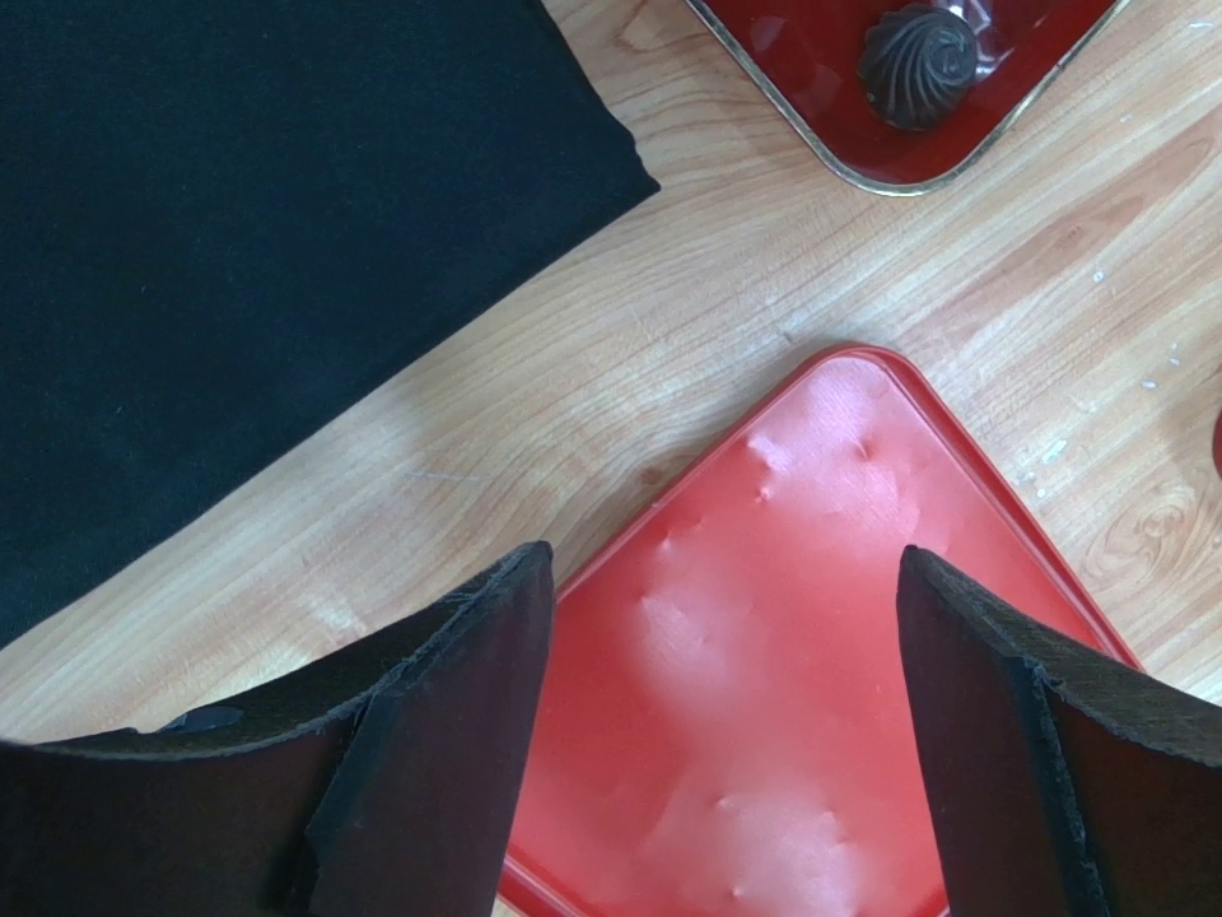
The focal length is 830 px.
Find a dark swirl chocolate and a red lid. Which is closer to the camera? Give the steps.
Dark swirl chocolate: pixel (917, 65), depth: about 20.1 cm
Red lid: pixel (724, 797), depth: about 25.5 cm
Comparison: 20.1 < 25.5
Closer to the camera: dark swirl chocolate
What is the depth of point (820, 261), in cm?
22.5
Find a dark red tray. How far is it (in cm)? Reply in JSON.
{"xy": [793, 40], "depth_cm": 20.9}
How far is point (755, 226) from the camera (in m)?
0.218
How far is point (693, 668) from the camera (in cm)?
24.2
